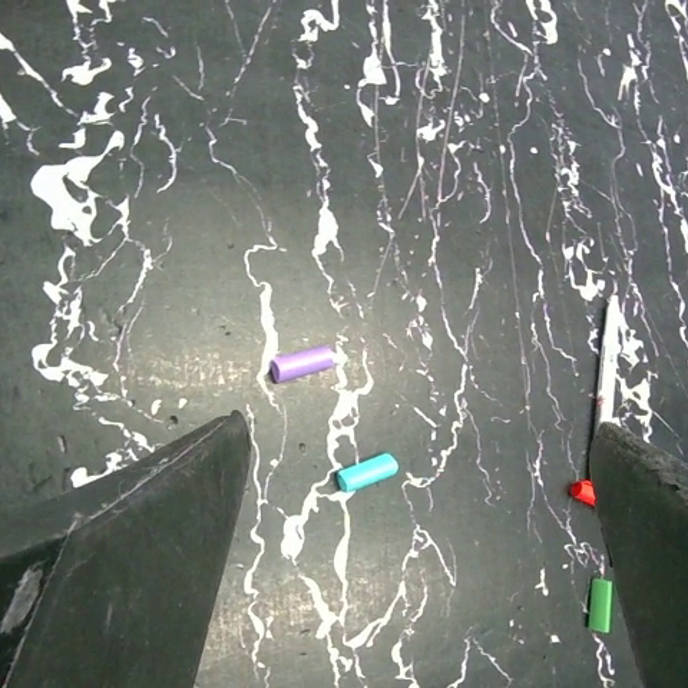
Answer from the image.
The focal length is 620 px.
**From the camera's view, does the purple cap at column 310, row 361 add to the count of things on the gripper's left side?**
yes

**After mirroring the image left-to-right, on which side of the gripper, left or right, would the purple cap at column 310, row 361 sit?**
right

